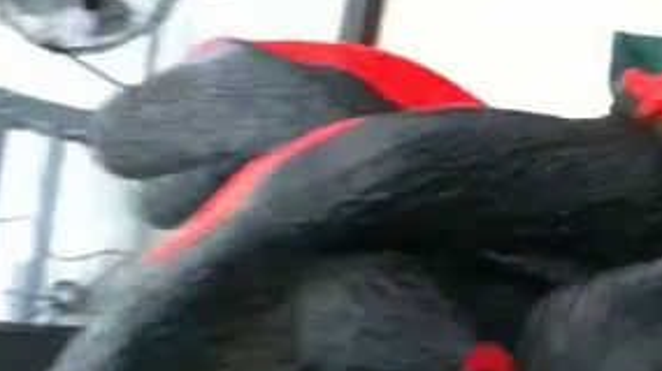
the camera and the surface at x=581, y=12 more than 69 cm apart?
no
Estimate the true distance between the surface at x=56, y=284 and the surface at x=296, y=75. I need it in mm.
approximately 2780 mm
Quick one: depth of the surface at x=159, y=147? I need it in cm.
approximately 11.4 cm
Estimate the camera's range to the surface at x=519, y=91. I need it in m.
approximately 0.380 m
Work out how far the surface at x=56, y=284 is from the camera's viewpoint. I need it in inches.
approximately 106.2 in
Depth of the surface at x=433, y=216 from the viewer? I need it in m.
approximately 0.088 m
